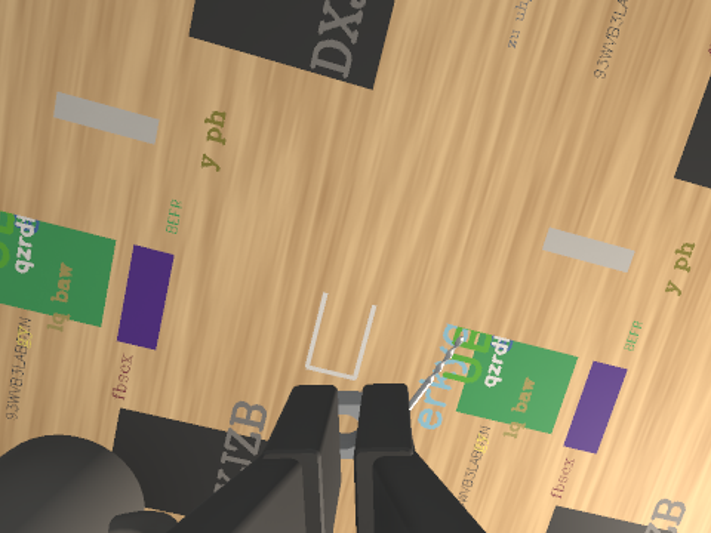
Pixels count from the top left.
Estimate the distance between the camera and the surface at (x=323, y=382). (in centimeters) Number only.
21.0
Which of these two is further from the camera: the surface at (x=6, y=407), the surface at (x=599, y=108)?
surface at (x=6, y=407)
Tell me how far into the scene the surface at (x=664, y=443) sits, measured from the camera. (in centimeters) Number only.
20.5
How far from the camera would you say the surface at (x=535, y=259) is (centimeters)? Number only.
19.5
Could you estimate how far the surface at (x=169, y=313) is from the camera (centimeters)? Number only.
20.9
Would the surface at (x=85, y=515) be more than 32 centimetres from the camera in this shot?
no
Roughly how far is the surface at (x=323, y=382) from the surface at (x=6, y=407) in the actual scene (centimeters)? Number only.
14.3
